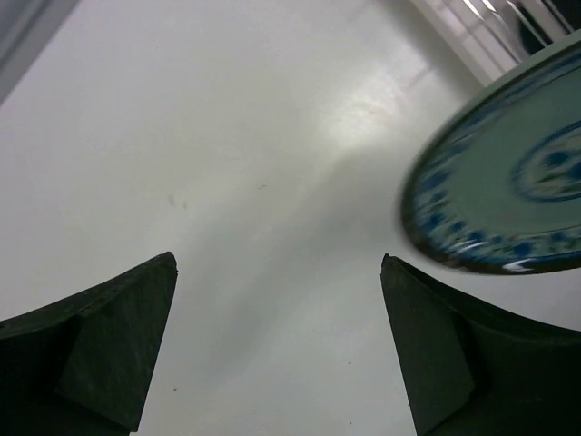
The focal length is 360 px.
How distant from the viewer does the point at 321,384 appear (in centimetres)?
43.4

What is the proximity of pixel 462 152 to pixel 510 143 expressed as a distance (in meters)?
0.018

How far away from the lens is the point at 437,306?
0.092m

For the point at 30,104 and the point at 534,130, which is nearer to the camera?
the point at 534,130

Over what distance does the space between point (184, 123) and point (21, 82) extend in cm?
19.2

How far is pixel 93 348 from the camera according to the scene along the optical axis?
0.088 meters

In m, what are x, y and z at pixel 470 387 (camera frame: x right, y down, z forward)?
(0.038, 0.036, 0.075)

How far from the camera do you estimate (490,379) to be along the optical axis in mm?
68

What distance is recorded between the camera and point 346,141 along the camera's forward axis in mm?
384

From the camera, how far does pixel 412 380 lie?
112 millimetres

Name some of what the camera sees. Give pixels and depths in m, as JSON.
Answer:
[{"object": "plate", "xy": [517, 191], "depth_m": 0.157}]

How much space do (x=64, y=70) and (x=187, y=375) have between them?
15.13 inches

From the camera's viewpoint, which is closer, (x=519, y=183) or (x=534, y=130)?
(x=534, y=130)

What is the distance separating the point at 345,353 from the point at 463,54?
13.89 inches

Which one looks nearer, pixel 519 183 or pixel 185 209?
pixel 519 183

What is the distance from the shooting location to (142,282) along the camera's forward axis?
0.115 meters

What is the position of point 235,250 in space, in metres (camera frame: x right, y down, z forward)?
(-0.068, 0.037, 0.412)

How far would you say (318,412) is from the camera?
17.34 inches
